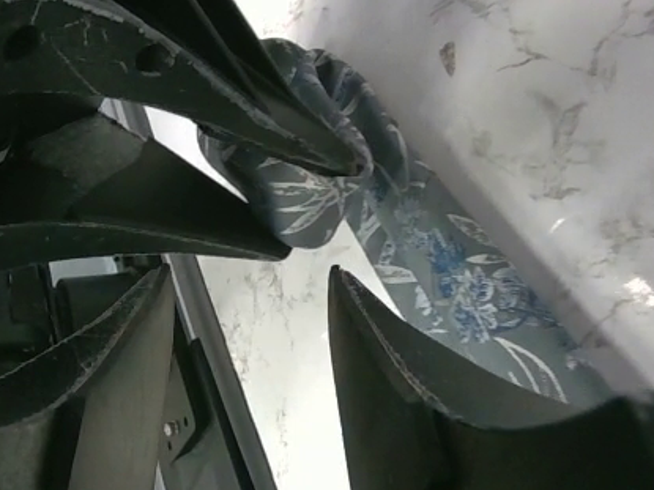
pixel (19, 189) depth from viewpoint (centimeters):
14.8
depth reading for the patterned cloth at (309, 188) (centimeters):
18.5
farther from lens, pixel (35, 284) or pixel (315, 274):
pixel (35, 284)
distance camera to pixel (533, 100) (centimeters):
17.7
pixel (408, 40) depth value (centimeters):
21.4
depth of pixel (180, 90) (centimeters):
13.8
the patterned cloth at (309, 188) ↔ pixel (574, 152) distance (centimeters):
7.3
